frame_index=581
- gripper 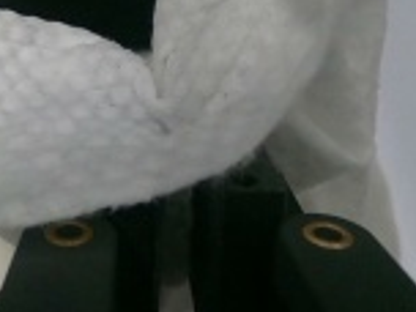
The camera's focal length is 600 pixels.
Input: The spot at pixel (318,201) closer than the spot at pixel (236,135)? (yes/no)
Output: No.
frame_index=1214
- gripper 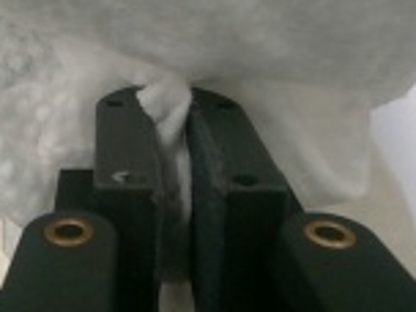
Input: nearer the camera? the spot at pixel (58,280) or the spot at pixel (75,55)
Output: spot at pixel (58,280)
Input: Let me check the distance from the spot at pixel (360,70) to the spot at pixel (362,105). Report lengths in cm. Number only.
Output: 1.4
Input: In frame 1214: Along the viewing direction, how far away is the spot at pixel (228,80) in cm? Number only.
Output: 11.4
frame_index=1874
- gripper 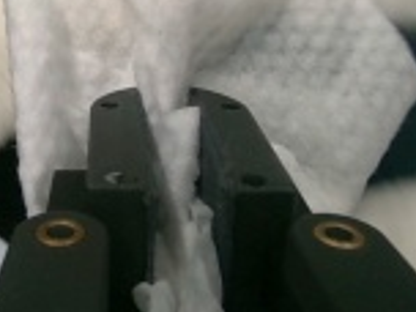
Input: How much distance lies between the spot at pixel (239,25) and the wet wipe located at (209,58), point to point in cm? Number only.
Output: 0.9
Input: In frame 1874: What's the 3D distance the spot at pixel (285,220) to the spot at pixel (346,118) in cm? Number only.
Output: 4.9
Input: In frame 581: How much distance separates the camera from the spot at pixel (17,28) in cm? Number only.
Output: 8.8
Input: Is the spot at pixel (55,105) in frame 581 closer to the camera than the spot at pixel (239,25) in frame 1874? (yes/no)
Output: Yes.
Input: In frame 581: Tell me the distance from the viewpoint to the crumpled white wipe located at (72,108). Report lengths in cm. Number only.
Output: 8.7
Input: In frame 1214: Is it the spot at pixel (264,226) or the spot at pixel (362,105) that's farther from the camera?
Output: spot at pixel (362,105)
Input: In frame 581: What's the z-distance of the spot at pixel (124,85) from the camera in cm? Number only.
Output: 8.8
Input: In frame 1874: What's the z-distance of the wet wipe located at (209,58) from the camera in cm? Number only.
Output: 11.9
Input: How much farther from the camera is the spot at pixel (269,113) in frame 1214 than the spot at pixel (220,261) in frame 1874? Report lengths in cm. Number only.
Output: 3.1
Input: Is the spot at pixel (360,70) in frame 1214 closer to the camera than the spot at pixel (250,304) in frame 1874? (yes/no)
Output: No.
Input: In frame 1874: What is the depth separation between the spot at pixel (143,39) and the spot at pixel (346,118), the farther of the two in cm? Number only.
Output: 2.1
